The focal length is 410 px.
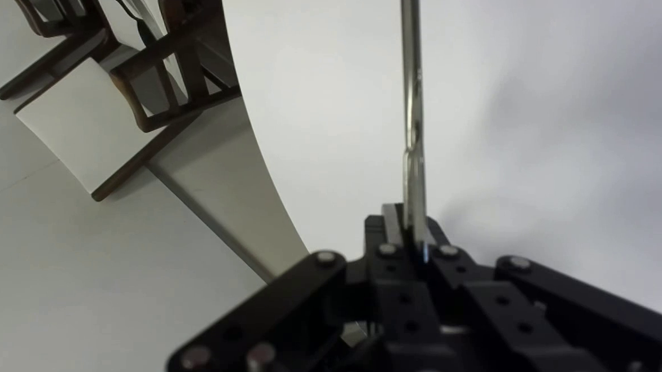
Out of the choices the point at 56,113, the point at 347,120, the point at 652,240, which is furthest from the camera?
the point at 56,113

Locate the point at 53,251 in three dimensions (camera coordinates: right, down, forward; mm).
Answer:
(-804, 189, 1178)

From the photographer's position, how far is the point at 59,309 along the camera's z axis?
1.092 m

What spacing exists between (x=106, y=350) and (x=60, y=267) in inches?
11.37

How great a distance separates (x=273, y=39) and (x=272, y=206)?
1.100 metres

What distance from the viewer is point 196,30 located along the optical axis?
1028mm

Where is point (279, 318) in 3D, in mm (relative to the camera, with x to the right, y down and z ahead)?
(-12, 30, 95)

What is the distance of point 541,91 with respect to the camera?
8.08 inches

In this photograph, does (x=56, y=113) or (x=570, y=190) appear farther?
(x=56, y=113)

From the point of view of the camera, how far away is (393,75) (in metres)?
0.257

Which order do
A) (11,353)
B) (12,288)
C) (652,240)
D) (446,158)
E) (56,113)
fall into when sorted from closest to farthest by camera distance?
1. (652,240)
2. (446,158)
3. (11,353)
4. (12,288)
5. (56,113)

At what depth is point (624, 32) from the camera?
0.562 feet

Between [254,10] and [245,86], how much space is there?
81mm

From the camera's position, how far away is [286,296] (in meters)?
0.103

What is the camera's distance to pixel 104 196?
1.277 meters

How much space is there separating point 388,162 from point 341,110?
0.051 metres

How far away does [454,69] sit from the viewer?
0.229m

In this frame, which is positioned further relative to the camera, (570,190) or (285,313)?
(570,190)

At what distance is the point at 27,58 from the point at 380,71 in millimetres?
1673

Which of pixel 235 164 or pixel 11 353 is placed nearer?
pixel 11 353

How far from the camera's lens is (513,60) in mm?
206

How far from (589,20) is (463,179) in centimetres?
11.3

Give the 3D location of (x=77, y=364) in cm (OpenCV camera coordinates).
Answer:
(-64.1, 45.1, 102.9)
